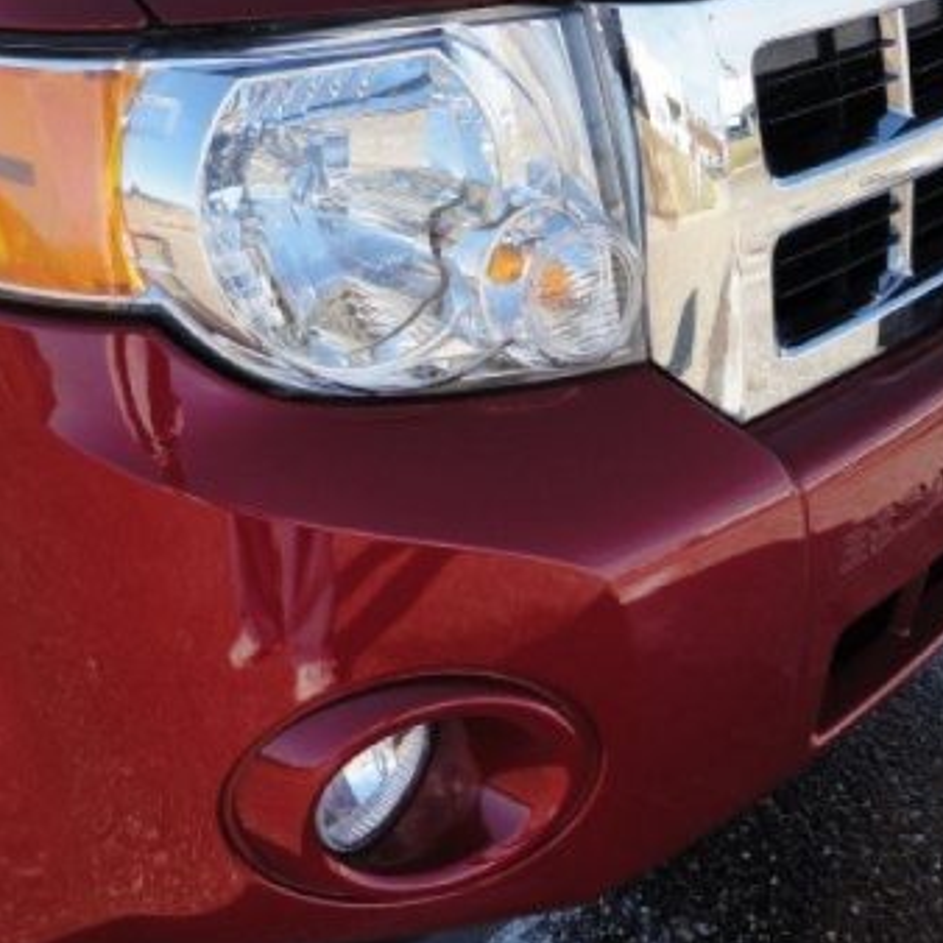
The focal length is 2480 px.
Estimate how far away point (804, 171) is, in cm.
180.2
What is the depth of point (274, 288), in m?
1.61
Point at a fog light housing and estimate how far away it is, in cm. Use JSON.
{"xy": [411, 788], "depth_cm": 174.9}
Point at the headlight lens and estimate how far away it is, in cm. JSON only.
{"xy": [311, 199], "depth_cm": 162.4}
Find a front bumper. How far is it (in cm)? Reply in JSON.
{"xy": [272, 581], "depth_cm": 157.8}
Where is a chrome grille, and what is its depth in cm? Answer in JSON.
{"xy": [866, 135], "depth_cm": 188.1}
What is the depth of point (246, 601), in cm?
157.9
